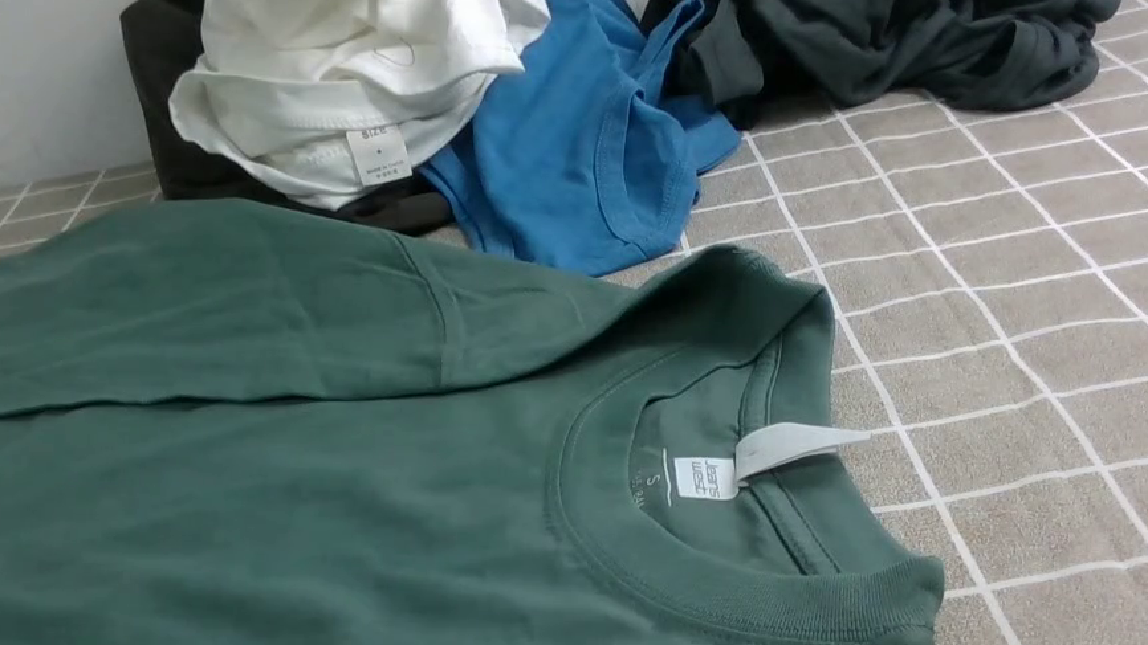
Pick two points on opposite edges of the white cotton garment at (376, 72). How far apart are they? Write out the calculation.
Actual size ~ 16.8 cm
Opposite edges: (187, 72), (518, 72)
Size in pixels = 518 - 187 = 331 px
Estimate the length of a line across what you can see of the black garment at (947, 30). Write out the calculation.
Actual size ~ 20.7 cm
Opposite edges: (701, 30), (1094, 30)
Size in pixels = 1094 - 701 = 393 px
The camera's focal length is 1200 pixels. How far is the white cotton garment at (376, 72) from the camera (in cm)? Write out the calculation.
Distance = focal length * actual size / size in pixels = 1200 * 16.8 / 331 = 60.9 cm
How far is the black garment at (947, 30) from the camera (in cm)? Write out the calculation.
Distance = focal length * actual size / size in pixels = 1200 * 20.7 / 393 = 63.2 cm
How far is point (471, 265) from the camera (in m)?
0.53
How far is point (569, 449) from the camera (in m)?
0.43
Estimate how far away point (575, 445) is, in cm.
42.8
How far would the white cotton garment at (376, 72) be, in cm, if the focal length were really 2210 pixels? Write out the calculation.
Distance = focal length * actual size / size in pixels = 2210 * 16.8 / 331 = 112.2 cm
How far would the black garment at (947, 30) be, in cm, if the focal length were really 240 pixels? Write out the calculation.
Distance = focal length * actual size / size in pixels = 240 * 20.7 / 393 = 12.6 cm
